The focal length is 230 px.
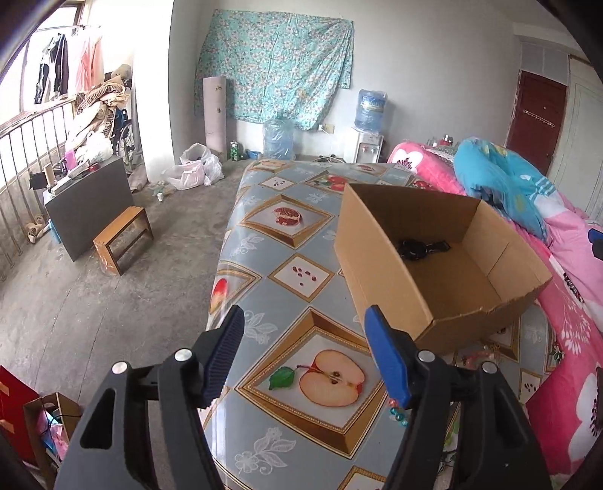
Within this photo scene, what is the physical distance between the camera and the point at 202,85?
55.82 inches

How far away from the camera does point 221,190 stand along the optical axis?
147.7 cm

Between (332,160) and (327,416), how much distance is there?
2.201 m

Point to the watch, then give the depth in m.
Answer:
(418, 249), 0.364 m

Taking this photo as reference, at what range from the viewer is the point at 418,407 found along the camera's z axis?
0.173 feet

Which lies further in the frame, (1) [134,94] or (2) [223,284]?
(1) [134,94]

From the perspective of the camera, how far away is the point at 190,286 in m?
0.868

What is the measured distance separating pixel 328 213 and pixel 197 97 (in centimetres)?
194.5

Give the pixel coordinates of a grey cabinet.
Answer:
(89, 200)

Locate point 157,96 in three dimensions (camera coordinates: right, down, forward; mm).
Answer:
(-1010, -1106, 1102)

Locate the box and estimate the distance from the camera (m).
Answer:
(381, 287), 0.220 m

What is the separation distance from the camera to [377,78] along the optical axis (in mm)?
1613

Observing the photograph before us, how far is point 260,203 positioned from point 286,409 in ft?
1.223

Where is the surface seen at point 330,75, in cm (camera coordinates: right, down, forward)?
(25.2, -158.5, 159.3)

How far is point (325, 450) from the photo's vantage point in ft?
0.509

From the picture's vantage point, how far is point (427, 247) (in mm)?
384

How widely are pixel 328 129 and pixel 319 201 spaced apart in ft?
6.018

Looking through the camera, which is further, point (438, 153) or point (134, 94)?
point (134, 94)

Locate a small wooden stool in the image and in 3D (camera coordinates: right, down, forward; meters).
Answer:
[123, 239], at (-0.930, -0.076, 0.945)

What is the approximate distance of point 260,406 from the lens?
0.604 ft

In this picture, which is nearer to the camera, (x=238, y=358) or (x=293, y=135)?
(x=238, y=358)
